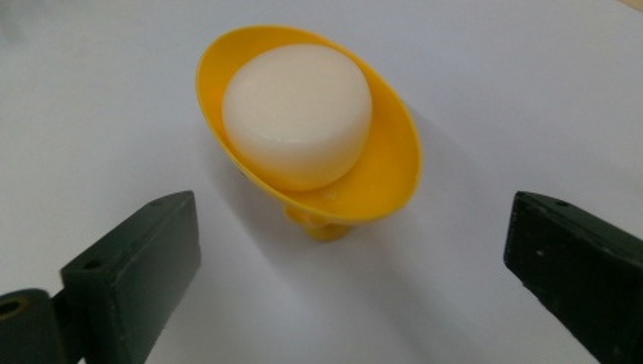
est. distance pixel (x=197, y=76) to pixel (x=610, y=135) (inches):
9
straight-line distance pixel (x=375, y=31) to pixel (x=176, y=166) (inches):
7
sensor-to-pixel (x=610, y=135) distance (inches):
7
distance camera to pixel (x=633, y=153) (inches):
7
